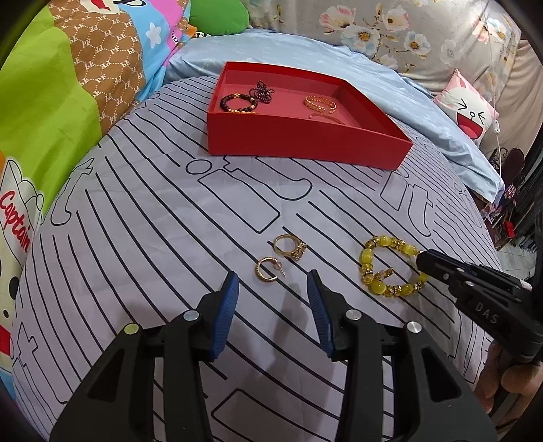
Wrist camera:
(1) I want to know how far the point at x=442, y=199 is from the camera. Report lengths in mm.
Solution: around 238 millimeters
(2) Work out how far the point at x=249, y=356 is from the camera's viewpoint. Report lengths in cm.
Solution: around 10.7 centimeters
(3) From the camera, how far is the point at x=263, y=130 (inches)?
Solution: around 7.1 inches
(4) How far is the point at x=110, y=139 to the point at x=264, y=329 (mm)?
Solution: around 273 millimeters
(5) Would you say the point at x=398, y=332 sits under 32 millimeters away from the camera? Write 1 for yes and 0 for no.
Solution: 0
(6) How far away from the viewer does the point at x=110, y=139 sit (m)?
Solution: around 0.192 meters
